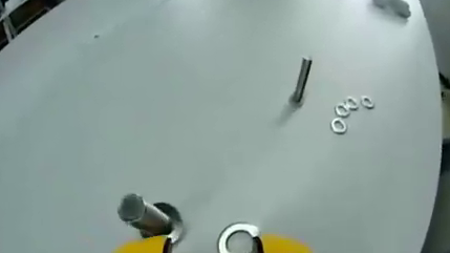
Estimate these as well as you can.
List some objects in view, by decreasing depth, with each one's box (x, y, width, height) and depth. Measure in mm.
silver metal ring: [335, 103, 15, 15], 220 mm
thin metal rod: [292, 58, 21, 46], 219 mm
silver metal ring: [330, 118, 17, 16], 211 mm
silver metal ring: [168, 215, 17, 30], 162 mm

